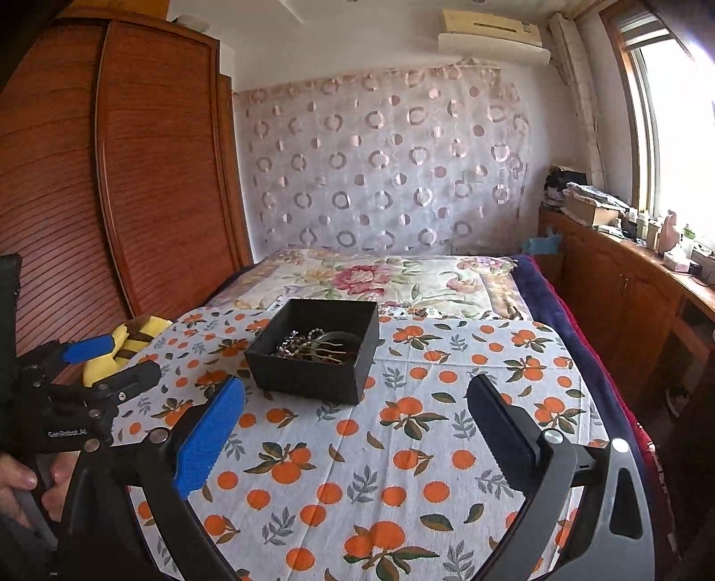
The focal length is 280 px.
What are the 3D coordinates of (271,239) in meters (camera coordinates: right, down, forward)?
(-0.744, -0.548, 2.326)

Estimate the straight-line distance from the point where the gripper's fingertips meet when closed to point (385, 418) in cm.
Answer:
15.2

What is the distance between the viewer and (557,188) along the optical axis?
4.948 ft

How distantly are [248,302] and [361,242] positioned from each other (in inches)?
53.57

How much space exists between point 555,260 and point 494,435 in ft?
6.280

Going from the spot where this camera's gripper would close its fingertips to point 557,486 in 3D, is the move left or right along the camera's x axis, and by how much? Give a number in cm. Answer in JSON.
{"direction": "right", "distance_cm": 4.7}

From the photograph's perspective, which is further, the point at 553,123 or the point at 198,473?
the point at 553,123

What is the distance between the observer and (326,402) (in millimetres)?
282

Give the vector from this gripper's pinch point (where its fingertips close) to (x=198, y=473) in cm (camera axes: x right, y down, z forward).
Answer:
(-5.0, 1.7, -6.6)

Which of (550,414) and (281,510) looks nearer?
(281,510)

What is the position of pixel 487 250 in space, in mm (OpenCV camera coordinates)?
(1054, -408, 2000)

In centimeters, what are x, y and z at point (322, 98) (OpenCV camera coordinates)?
(-26.0, -158.1, 170.4)

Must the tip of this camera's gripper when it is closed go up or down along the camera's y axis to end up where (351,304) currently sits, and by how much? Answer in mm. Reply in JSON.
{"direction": "up", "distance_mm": 33}

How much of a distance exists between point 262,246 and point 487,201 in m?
1.944

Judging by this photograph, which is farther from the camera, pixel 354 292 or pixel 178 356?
pixel 354 292

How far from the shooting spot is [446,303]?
97.9 centimetres

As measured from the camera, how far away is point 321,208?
2.131 metres

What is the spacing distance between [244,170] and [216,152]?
41.96 inches

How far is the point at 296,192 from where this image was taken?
210.1cm

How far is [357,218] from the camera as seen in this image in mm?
2123

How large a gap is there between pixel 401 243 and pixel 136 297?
186.5cm

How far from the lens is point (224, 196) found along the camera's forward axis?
4.071ft

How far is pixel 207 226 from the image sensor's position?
1150 millimetres

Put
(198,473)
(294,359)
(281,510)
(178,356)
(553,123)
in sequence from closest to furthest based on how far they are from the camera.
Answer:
1. (198,473)
2. (281,510)
3. (294,359)
4. (178,356)
5. (553,123)

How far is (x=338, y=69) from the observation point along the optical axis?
157.1cm

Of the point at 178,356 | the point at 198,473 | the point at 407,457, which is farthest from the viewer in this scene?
the point at 178,356

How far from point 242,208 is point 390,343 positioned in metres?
2.284
